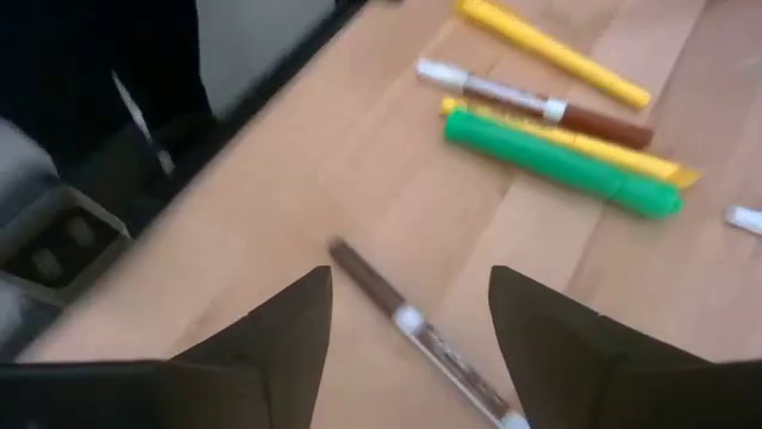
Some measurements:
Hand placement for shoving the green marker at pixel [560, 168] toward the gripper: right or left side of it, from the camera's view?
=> right
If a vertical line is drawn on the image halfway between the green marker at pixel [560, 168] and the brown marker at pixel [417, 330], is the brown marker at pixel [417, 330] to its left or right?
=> left
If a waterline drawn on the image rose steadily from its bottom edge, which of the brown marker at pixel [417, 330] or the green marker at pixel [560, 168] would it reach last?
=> the green marker
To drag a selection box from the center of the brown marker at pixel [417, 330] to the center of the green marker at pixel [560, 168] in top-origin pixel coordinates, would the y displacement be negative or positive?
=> negative
